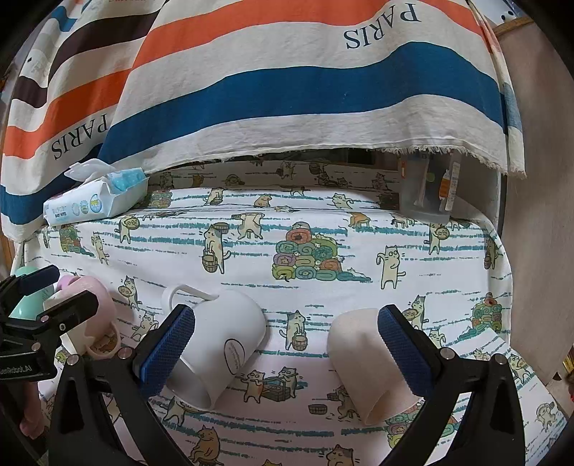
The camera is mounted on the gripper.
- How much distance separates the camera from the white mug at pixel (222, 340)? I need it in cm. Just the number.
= 16.7
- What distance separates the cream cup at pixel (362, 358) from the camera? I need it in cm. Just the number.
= 15.6
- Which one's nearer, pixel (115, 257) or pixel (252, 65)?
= pixel (252, 65)
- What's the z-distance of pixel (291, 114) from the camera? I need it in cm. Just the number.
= 23.3
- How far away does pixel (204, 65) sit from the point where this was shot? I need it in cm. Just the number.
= 21.5
